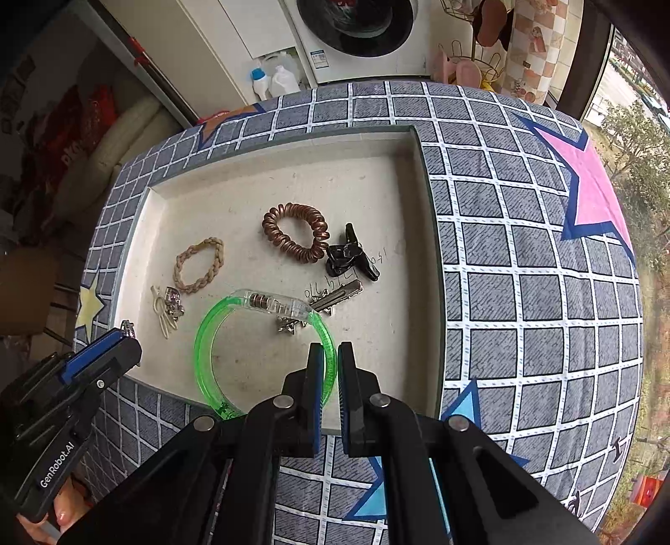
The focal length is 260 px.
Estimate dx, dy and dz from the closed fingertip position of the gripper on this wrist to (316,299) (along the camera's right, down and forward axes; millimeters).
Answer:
(-9, -27, 45)

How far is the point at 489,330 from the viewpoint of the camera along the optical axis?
145 mm

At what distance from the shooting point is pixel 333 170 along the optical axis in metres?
0.20

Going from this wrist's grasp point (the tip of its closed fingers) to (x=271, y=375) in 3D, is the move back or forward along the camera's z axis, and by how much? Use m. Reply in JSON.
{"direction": "forward", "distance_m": 0.042}

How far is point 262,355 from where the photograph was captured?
176mm

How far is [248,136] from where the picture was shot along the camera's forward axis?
9.84 inches

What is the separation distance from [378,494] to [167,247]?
0.29 m

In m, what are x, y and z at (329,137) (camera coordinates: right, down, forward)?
(0.001, -0.119, 0.183)

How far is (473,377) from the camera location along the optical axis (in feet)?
0.46

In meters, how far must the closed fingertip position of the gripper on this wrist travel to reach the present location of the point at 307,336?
0.04

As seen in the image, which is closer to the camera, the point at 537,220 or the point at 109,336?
the point at 109,336

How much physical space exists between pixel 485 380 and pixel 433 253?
0.09m

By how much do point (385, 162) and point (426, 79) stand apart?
124.2cm

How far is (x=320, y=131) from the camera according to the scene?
22.5cm

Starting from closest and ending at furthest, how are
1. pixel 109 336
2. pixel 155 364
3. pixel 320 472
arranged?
1. pixel 109 336
2. pixel 320 472
3. pixel 155 364

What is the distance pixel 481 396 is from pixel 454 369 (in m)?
0.03

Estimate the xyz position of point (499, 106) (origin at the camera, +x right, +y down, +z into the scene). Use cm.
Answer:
(18.9, -19.7, 18.3)

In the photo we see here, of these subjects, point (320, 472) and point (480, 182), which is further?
point (480, 182)

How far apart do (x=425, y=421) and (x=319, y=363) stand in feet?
0.16

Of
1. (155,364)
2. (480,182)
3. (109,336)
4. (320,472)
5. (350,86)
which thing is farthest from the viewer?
(350,86)

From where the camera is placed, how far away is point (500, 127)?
17.9 centimetres

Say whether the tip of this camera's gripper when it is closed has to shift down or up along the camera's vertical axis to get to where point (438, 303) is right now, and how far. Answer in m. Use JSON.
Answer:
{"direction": "up", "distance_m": 0.027}

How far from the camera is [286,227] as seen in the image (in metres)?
0.20

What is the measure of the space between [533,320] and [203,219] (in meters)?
0.29

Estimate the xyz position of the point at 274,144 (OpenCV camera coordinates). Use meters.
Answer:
(-0.046, -0.120, 0.193)

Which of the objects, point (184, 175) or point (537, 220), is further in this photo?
point (184, 175)

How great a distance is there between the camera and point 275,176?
0.713ft
